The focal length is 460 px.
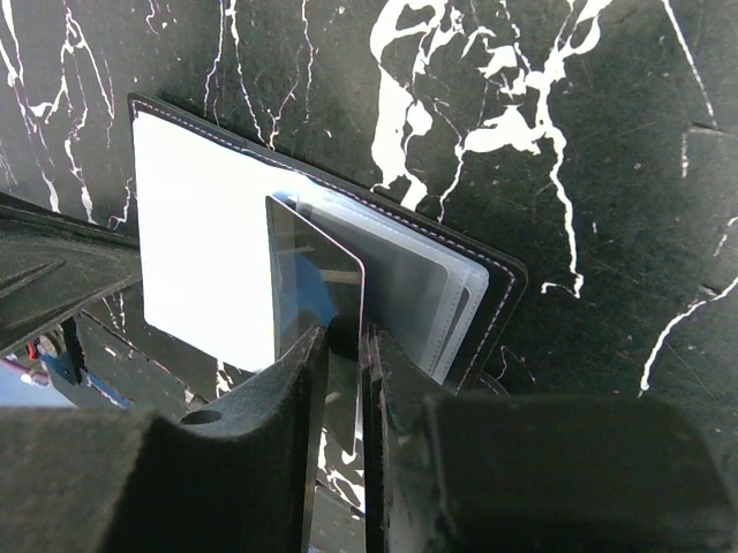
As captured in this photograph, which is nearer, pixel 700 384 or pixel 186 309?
pixel 700 384

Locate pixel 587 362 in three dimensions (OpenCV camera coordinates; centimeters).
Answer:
(6.2, 2.3, 12.8)

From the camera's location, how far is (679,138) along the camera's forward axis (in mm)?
96

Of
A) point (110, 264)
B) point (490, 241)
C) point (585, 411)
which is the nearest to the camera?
point (585, 411)

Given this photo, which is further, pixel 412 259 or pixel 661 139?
pixel 412 259

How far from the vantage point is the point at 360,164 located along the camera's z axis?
0.139 metres

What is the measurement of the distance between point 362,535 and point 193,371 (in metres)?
0.126

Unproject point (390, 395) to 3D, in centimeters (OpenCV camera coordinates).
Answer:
(0.4, 2.1, 8.4)

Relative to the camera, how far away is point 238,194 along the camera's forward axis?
0.157 m

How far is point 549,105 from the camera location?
0.106 metres

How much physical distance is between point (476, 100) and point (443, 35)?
18 millimetres

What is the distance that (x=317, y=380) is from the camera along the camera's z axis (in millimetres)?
122

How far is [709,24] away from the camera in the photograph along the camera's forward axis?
8.6 cm

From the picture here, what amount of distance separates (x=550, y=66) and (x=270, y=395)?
0.094 m

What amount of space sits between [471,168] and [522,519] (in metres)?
0.105

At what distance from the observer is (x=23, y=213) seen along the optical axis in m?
0.177

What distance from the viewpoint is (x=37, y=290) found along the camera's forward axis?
185mm

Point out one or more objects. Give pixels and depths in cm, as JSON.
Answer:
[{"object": "card", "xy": [316, 277], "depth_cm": 15.5}]
